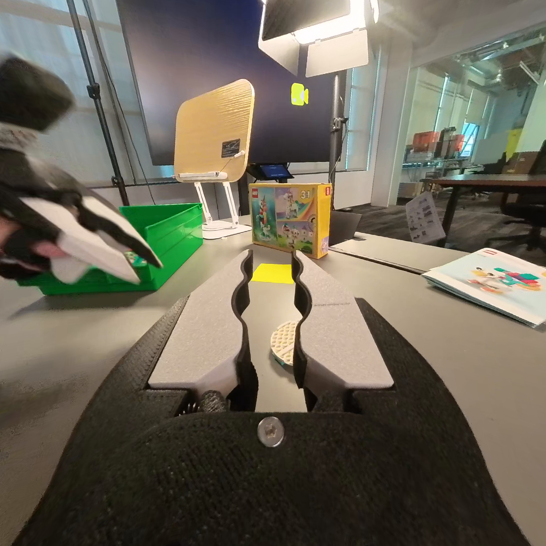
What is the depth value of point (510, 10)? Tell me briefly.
Its depth is about 10.1 ft.

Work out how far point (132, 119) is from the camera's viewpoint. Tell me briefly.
Approximately 7.9 ft.

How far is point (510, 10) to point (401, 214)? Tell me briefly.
Roughly 9.3 ft.

